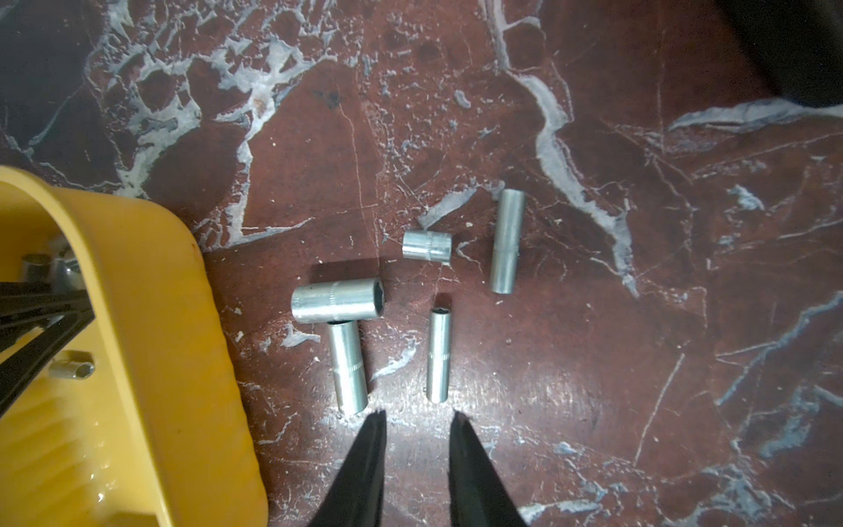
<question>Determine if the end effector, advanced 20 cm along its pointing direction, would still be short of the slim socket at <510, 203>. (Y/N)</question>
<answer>N</answer>
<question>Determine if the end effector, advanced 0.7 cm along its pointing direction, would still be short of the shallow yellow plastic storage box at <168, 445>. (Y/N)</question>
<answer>Y</answer>
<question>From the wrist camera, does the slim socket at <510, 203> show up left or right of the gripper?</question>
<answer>right</answer>
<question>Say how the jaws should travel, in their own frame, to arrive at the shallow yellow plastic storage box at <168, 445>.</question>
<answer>10.7 cm to the left, then 3.7 cm down, then 1.7 cm forward</answer>
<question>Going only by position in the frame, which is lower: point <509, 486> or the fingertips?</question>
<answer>point <509, 486></answer>
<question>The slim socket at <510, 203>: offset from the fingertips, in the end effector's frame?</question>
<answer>4.4 cm to the right, then 4.7 cm up, then 7.4 cm forward</answer>
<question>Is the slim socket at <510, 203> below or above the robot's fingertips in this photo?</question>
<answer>above</answer>
